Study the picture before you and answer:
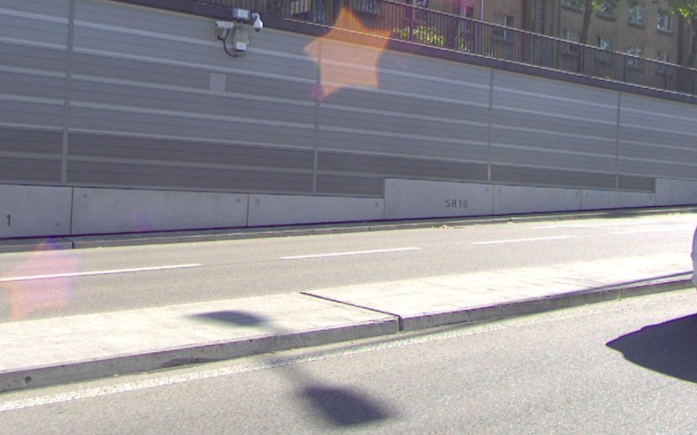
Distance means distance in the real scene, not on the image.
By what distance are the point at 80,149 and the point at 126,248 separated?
2574mm

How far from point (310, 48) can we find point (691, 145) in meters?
17.0

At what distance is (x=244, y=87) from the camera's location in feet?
51.1

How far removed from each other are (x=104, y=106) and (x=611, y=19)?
140ft

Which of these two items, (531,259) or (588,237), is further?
(588,237)

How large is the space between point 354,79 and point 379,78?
0.76 metres

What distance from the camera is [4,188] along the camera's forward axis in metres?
12.4

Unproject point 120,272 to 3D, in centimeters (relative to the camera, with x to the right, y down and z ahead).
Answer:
(-294, 71, 904)

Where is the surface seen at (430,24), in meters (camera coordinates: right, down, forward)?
(3.89, -8.99, 35.21)

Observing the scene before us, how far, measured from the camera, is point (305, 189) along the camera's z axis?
1682 cm

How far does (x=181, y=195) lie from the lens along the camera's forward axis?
1470 centimetres

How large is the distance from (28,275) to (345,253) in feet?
15.8

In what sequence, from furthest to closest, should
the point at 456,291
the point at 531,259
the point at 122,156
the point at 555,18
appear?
the point at 555,18 > the point at 122,156 > the point at 531,259 > the point at 456,291

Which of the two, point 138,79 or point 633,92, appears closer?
point 138,79

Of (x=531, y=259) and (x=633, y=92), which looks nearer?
(x=531, y=259)

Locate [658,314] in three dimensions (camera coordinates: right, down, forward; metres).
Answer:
(2.79, 0.83, 7.25)

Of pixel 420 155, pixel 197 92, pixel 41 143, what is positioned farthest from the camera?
pixel 420 155

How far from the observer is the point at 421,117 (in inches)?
753

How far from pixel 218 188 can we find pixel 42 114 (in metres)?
4.07

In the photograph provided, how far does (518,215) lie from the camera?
20736 millimetres

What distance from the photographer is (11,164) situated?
40.8 ft

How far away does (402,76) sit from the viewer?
18.6m

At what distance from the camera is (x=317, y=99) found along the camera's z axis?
16.9 meters
